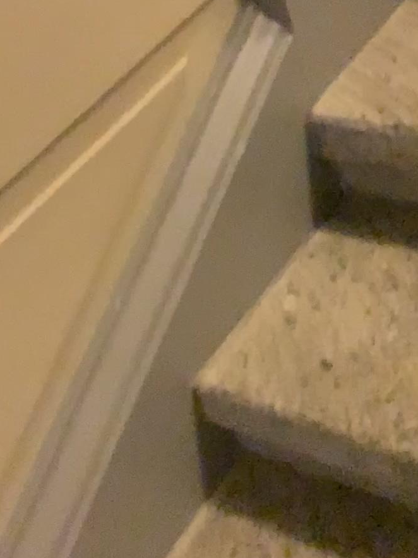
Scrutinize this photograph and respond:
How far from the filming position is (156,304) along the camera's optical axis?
115 centimetres

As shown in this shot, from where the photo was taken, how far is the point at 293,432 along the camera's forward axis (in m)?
1.13

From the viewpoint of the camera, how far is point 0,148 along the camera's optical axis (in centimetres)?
97

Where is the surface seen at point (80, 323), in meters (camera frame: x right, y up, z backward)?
(-0.14, -0.05, -1.11)

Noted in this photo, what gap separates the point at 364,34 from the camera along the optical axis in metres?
1.36

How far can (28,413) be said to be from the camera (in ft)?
3.52

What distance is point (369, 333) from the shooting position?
1165 millimetres

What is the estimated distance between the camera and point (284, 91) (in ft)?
4.03

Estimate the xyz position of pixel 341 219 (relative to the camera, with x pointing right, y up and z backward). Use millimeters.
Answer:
(175, 79, -1342)

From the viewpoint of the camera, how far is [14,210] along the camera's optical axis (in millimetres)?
1000

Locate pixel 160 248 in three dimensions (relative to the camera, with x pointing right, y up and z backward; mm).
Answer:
(-54, 35, -1153)

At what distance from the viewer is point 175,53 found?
1.14 m
